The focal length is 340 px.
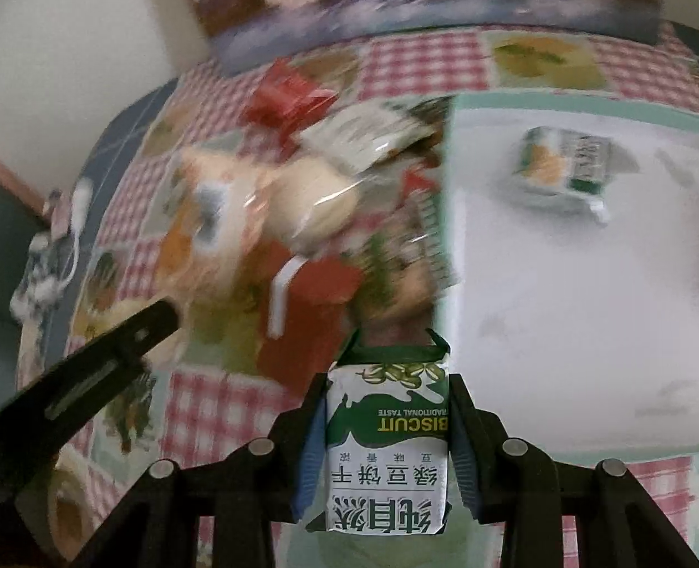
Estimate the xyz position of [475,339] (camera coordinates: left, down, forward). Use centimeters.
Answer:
(-6.8, 3.0, 17.4)

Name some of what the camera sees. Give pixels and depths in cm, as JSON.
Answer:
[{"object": "white tray", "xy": [572, 318], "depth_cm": 15.8}]

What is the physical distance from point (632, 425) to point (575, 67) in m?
0.31

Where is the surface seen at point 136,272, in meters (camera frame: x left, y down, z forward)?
(0.229, -0.013, 0.312)

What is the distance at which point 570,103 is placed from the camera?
18.1 centimetres

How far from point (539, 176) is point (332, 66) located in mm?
274

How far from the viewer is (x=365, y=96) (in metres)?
0.28

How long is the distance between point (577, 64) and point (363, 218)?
264 mm

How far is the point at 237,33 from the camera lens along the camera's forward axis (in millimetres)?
353

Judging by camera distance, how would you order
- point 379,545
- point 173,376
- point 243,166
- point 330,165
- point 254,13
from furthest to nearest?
point 254,13
point 173,376
point 330,165
point 243,166
point 379,545

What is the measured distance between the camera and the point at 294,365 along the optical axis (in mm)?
178

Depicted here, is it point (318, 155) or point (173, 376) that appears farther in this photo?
point (173, 376)

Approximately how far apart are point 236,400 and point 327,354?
0.278 ft

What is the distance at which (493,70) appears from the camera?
0.811ft

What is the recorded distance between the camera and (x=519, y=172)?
0.582ft

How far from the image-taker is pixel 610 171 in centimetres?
17.6

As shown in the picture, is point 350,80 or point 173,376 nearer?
point 173,376

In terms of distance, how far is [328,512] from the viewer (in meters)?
0.09
